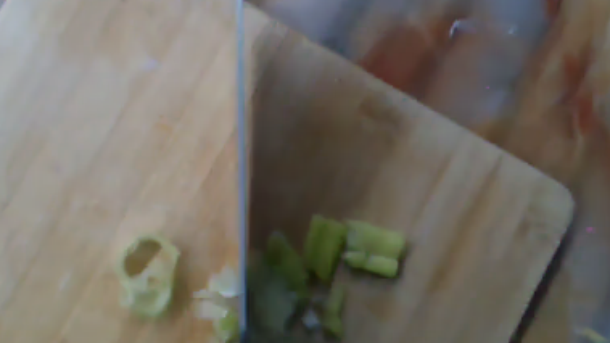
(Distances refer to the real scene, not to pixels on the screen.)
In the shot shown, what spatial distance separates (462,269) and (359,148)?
0.074 metres

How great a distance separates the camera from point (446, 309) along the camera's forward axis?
0.342 metres

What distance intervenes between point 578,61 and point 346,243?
146 mm

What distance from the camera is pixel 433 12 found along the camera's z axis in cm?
35.4

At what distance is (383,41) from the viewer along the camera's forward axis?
35.1cm

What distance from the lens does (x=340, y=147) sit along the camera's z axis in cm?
33.3

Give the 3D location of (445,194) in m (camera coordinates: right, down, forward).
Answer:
(0.064, 0.010, 0.341)

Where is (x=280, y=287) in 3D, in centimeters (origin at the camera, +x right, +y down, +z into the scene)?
(-1.1, 5.2, 32.9)

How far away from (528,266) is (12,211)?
236 mm

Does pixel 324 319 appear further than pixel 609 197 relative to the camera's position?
No

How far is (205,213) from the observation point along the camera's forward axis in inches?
12.65

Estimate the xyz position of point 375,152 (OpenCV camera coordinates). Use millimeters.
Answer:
(32, -9, 336)

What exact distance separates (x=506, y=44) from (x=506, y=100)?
0.089ft

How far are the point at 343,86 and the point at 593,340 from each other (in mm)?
177

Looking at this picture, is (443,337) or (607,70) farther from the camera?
(607,70)

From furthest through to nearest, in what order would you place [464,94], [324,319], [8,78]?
[464,94]
[324,319]
[8,78]

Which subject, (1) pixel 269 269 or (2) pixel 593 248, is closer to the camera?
(1) pixel 269 269

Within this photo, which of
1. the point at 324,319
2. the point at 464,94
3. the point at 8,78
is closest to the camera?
the point at 8,78

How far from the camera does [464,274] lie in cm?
34.3

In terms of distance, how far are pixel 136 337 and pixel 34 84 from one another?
0.119 m

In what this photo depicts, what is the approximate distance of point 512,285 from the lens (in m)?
0.347

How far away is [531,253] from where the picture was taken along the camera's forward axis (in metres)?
0.348

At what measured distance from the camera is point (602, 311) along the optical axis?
1.213ft
